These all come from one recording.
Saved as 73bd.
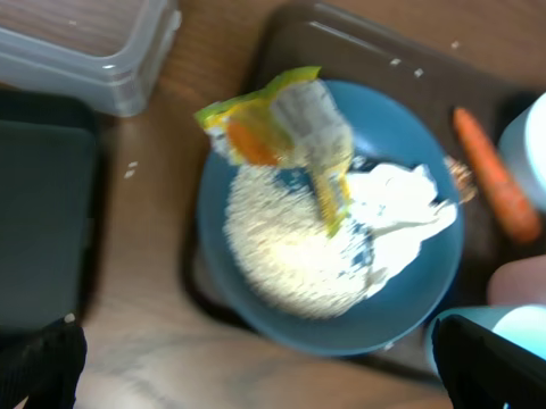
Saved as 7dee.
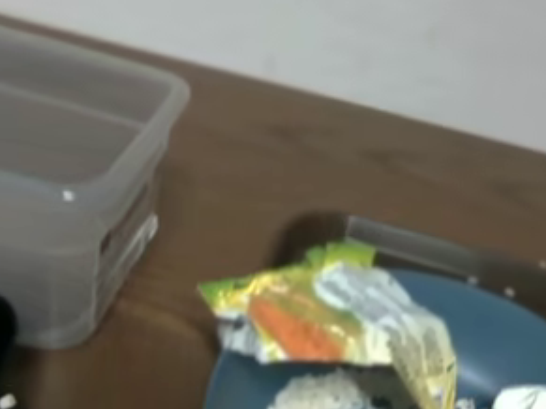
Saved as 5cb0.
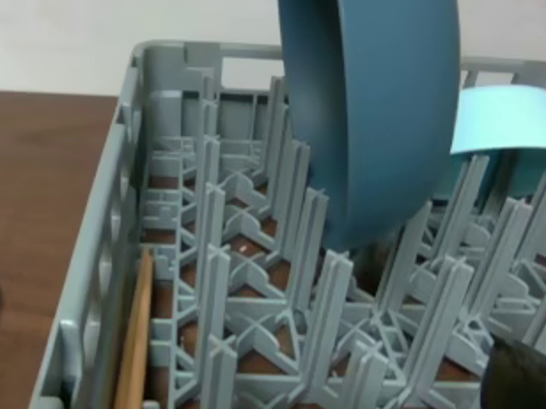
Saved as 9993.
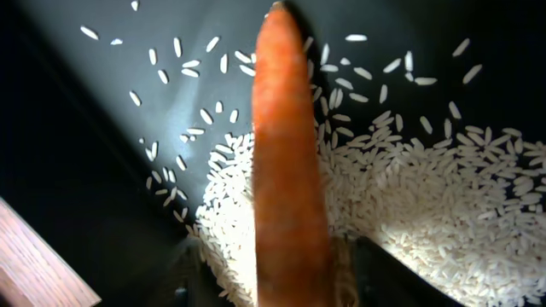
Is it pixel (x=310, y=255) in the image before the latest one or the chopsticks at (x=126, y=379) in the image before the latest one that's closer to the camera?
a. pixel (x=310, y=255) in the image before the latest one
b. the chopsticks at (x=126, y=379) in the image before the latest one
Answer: b. the chopsticks at (x=126, y=379) in the image before the latest one
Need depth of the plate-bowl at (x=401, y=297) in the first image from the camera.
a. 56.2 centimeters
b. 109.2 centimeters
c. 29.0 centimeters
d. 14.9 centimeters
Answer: c. 29.0 centimeters
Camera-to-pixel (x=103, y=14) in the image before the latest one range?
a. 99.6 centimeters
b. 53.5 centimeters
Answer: b. 53.5 centimeters
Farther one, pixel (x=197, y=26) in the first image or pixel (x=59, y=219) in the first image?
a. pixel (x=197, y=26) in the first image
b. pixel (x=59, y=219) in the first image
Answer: a. pixel (x=197, y=26) in the first image
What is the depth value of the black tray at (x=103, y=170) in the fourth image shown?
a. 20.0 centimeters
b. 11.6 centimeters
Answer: b. 11.6 centimeters
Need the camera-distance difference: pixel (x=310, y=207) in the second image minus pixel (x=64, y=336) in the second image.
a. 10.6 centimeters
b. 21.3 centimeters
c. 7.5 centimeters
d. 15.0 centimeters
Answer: d. 15.0 centimeters
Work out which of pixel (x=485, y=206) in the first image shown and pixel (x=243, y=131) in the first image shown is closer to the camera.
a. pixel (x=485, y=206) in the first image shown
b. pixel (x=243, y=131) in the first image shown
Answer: b. pixel (x=243, y=131) in the first image shown
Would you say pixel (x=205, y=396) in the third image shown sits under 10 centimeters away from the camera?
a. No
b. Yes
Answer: a. No
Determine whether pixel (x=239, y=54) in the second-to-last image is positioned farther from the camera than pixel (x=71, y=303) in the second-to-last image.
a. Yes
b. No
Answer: a. Yes
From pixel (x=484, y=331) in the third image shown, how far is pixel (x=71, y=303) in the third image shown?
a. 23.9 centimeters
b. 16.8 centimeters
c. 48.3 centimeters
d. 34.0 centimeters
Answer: a. 23.9 centimeters
